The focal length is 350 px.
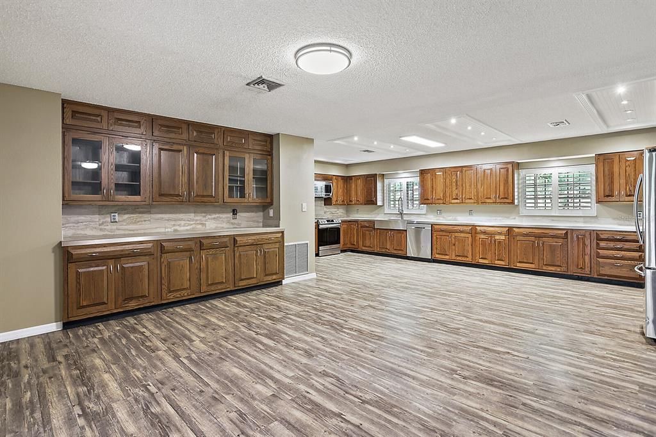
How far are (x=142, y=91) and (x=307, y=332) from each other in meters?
3.00

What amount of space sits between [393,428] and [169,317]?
303cm

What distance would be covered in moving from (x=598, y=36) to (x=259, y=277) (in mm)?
4634

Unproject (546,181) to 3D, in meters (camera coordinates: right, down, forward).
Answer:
(4.30, -0.74, 6.96)

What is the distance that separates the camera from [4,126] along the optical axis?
337 cm

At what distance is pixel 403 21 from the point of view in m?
2.33

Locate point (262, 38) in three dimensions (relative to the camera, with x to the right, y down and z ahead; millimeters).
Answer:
(-472, -1296, 2535)

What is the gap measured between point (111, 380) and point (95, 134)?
285 cm

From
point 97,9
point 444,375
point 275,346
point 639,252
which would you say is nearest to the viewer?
point 97,9

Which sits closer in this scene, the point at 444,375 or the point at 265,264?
the point at 444,375

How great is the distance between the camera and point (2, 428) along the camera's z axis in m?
2.02

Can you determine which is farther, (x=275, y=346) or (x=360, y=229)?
(x=360, y=229)

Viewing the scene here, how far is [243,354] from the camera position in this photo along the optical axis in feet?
9.99

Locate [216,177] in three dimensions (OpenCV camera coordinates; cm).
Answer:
(-163, -60, 515)

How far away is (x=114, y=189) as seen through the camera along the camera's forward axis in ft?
13.9

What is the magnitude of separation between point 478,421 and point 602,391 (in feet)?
3.43

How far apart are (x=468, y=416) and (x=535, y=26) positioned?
8.41 feet

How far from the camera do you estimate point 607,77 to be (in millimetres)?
3318

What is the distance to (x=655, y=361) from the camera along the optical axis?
2.86 m

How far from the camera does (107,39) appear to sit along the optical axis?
2.53 meters

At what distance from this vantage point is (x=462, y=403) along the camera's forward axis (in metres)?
2.25

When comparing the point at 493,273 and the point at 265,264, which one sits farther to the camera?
the point at 493,273

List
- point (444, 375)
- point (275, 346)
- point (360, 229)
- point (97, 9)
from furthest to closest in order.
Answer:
point (360, 229) > point (275, 346) > point (444, 375) > point (97, 9)
